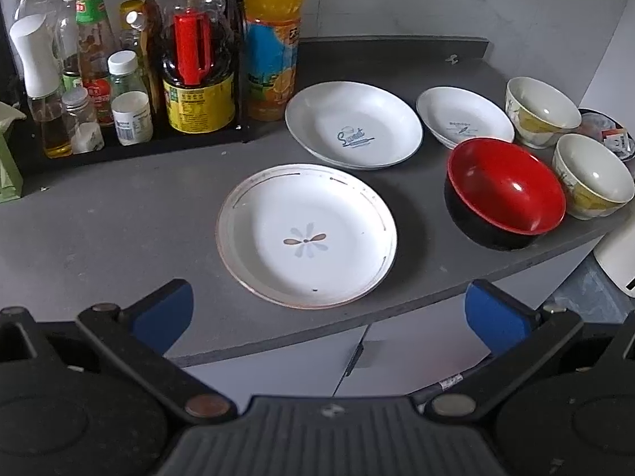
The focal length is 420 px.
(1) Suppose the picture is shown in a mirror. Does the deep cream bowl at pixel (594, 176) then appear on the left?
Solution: yes
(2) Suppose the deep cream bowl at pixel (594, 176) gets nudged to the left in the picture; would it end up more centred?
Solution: yes
